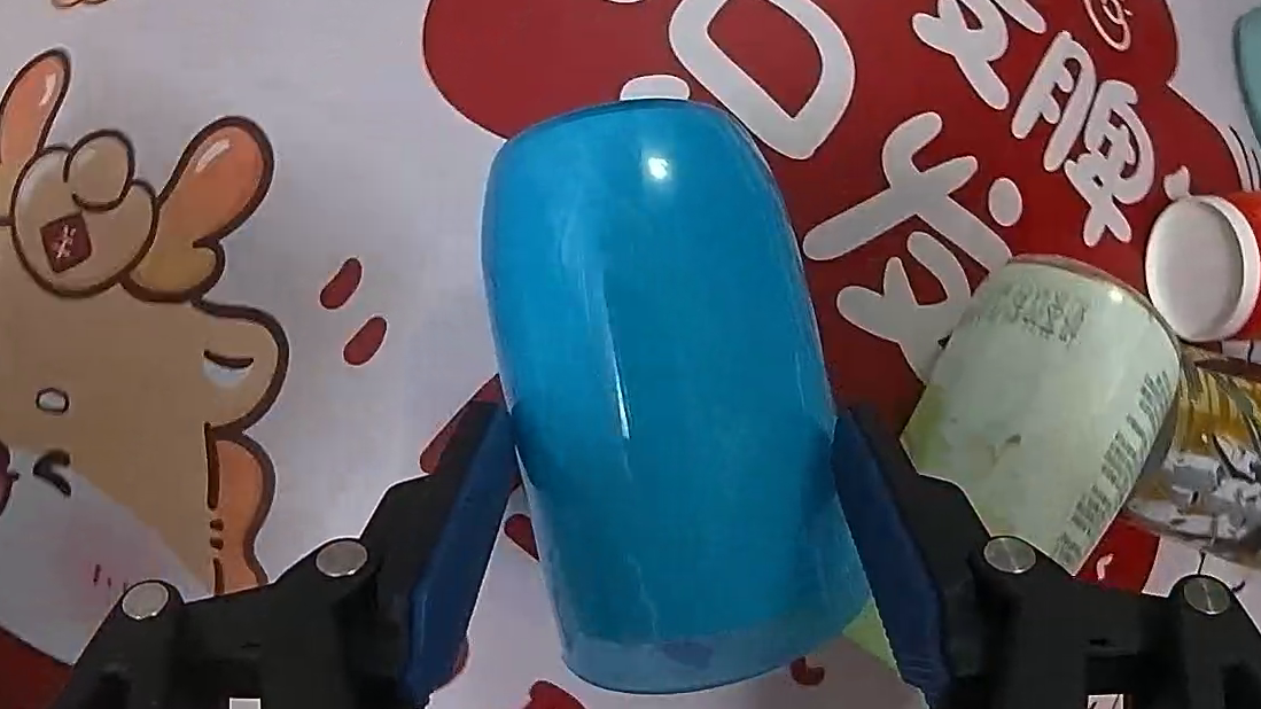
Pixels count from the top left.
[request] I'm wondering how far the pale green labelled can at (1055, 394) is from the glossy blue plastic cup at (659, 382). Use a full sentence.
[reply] Going straight from the glossy blue plastic cup to the pale green labelled can covers 9.6 centimeters.
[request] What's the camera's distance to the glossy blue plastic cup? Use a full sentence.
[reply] The glossy blue plastic cup has a depth from the camera of 10.5 centimeters.
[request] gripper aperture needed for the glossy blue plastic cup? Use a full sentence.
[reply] To fit around the glossy blue plastic cup, the fingers should spread 5.3 centimeters.
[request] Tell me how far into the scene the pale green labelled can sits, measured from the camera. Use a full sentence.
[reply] The depth of the pale green labelled can is 14.0 centimeters.
